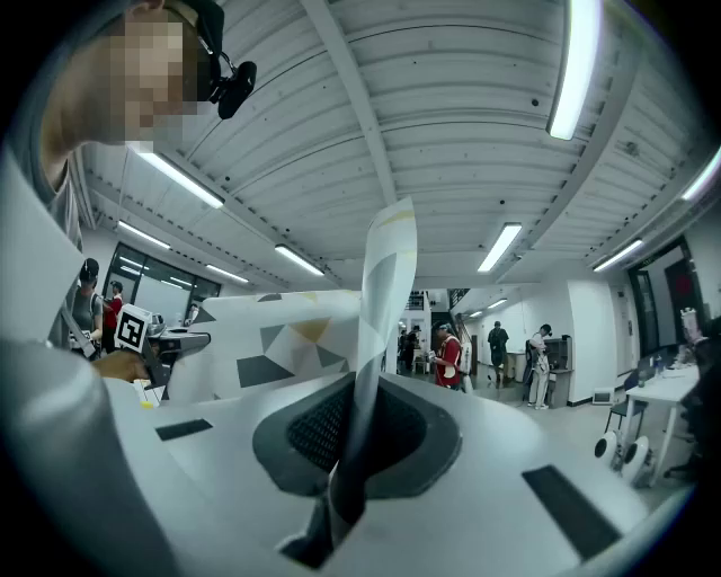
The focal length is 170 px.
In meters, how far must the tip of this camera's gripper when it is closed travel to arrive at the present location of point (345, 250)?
3.145

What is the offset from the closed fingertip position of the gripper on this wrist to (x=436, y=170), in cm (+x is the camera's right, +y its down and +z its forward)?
(74.4, -119.3, 128.2)

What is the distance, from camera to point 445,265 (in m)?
3.347

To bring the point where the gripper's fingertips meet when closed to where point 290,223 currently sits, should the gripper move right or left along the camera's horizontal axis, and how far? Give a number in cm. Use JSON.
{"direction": "left", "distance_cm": 107.0}

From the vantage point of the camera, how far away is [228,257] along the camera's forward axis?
3424mm

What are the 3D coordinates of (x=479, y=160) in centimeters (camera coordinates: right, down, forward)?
(109.8, -118.0, 116.8)

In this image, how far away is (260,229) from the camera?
7.451ft

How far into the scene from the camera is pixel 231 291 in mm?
5052

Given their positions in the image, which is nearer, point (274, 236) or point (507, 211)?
point (507, 211)

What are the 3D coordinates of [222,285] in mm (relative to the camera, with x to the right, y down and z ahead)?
(-4712, -65, 4862)

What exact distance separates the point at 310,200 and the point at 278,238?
104.9cm

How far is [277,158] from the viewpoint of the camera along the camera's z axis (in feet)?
4.404

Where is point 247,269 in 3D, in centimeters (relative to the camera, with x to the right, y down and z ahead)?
(-296.5, -46.2, 395.1)

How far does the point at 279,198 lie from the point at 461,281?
157.19 inches

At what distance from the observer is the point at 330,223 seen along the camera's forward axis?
2377 millimetres

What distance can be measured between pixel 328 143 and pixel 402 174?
767 mm

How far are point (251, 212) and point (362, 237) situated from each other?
1715 mm

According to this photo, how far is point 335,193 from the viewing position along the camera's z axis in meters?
1.821

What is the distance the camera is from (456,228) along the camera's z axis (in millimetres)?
2184

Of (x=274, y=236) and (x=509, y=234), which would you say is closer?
(x=509, y=234)

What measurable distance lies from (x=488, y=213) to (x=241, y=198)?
322.2 cm

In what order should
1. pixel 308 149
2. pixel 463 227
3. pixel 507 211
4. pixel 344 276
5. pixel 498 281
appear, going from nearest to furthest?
pixel 308 149, pixel 507 211, pixel 463 227, pixel 498 281, pixel 344 276

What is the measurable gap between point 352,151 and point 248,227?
179.5cm

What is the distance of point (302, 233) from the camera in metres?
2.649

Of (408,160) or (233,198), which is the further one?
(233,198)

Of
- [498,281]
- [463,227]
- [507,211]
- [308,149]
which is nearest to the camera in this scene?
[308,149]
